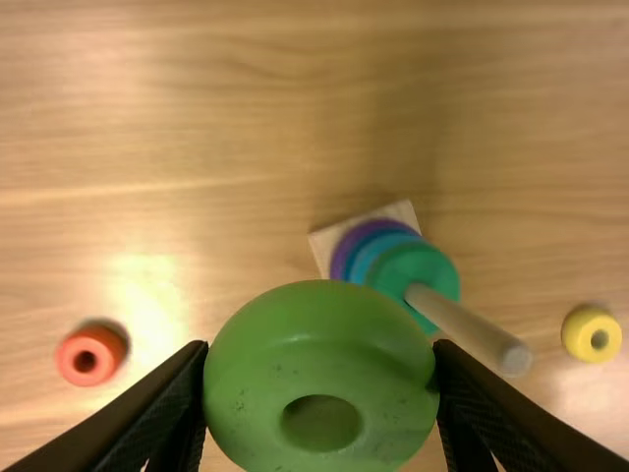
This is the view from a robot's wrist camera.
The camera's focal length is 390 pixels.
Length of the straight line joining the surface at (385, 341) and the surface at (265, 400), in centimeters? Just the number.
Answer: 2.7
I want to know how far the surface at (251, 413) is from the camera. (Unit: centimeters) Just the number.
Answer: 7.8
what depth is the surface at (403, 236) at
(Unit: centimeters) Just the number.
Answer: 24.2
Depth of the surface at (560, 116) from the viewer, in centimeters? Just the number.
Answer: 32.5
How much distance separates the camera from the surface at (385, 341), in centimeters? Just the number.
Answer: 7.6
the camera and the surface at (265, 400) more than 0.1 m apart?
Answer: no
